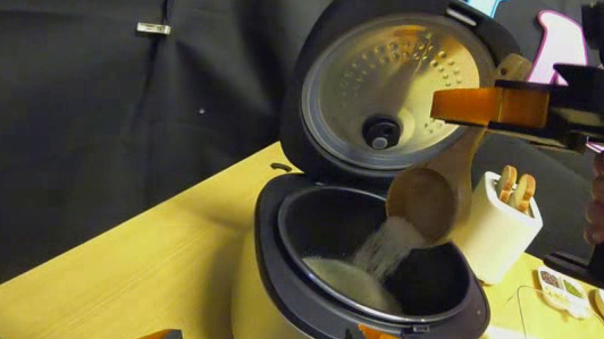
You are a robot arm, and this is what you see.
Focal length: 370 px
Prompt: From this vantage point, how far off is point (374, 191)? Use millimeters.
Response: 412 mm

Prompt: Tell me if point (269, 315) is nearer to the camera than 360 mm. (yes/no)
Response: yes

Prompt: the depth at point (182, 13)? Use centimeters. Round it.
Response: 81 cm

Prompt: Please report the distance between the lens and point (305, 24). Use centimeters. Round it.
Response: 79 cm

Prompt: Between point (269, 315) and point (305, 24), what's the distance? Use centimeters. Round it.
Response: 75 cm

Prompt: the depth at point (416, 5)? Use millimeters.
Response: 263 mm

